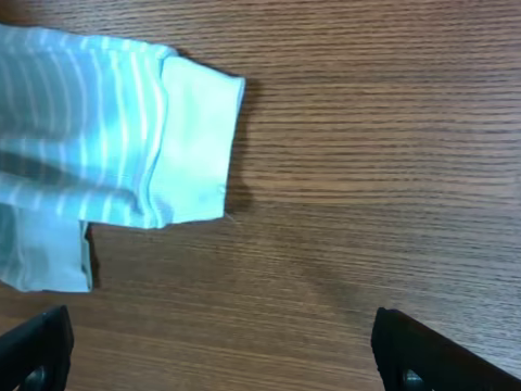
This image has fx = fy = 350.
From the jaws, the pale-blue garment at pixel (61, 129) is off to the left as seen in the photo.
Best lateral move for the gripper to line up with the ribbed cuff: left.
